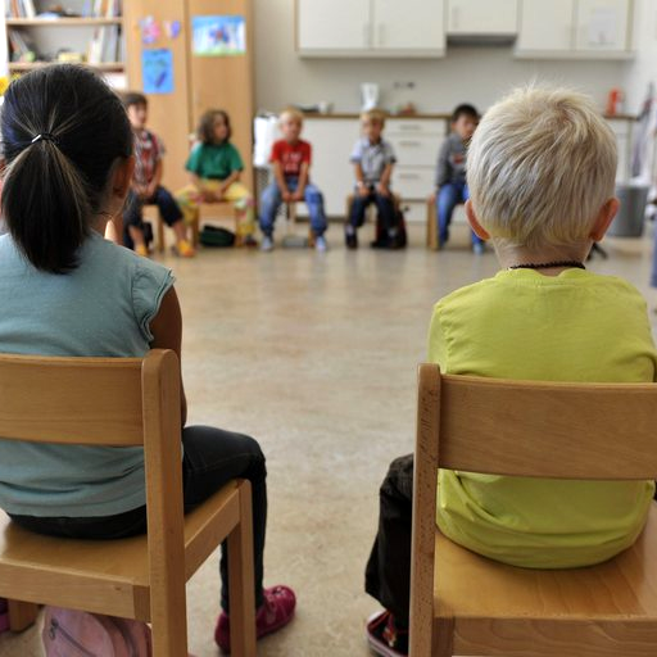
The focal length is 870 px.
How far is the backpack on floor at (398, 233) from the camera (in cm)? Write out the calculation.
Edge pixels: (395, 207), (395, 248)
Physical size ~ 27.3 cm
Size in pixels = 248 - 207 = 41 px
Depth = focal length * physical size / size in pixels = 870 * 27.3 / 41 = 579.3 cm
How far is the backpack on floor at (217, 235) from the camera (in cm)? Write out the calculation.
Edge pixels: (199, 234), (235, 239)
Physical size ~ 24.3 cm
Size in pixels = sqrt((235 - 199)**2 + (239 - 234)**2) = 36 px
Depth = focal length * physical size / size in pixels = 870 * 24.3 / 36 = 587.2 cm
